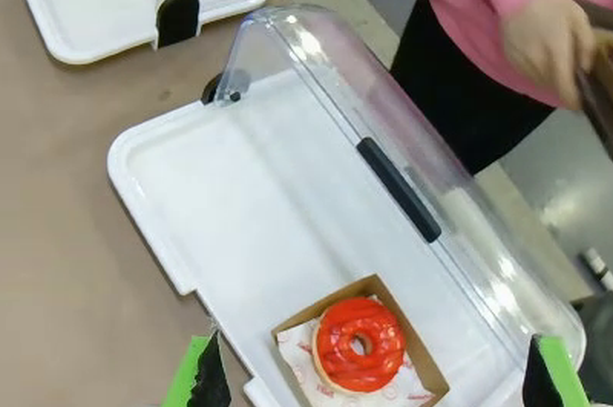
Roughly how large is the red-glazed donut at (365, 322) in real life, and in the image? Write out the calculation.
Actual span ≈ 9.2 cm
Opposite edges: (358, 297), (358, 392)
Apparent span = 392 − 297 = 95 px
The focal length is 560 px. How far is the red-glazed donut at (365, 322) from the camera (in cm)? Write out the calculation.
Distance from the camera = focal length × actual span ÷ apparent span = 560 × 9.2 ÷ 95 = 54.2 cm
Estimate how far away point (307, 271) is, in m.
0.563
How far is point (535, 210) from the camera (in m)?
2.085
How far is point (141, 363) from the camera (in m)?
0.465
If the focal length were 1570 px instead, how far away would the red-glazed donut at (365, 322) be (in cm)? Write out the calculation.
Distance from the camera = focal length × actual span ÷ apparent span = 1570 × 9.2 ÷ 95 = 152.0 cm
